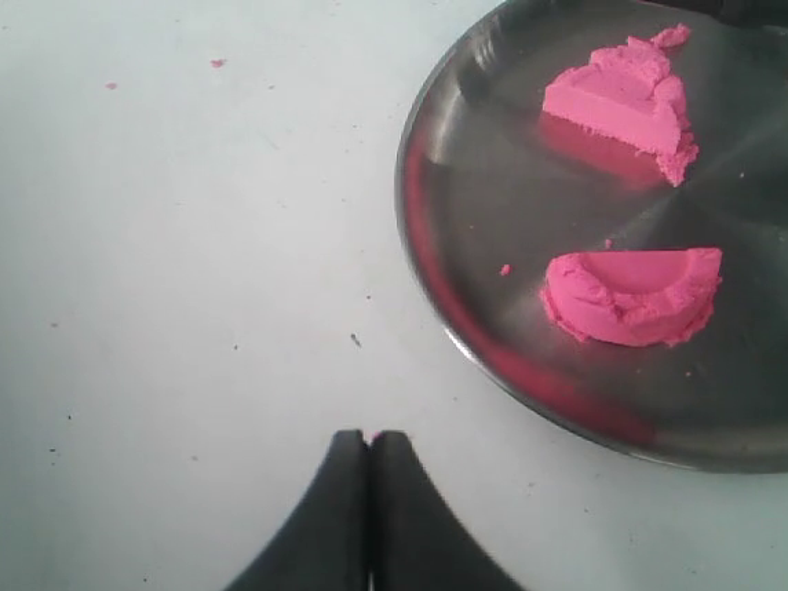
If this photo were rotated a quarter turn clockwise, which part would the pink dough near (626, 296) end up in, top or bottom?
A: top
B: bottom
-> B: bottom
Before grasping, the arm should get the pink dough into the image centre. Should the camera yaw right or left?
A: left
B: right
-> B: right
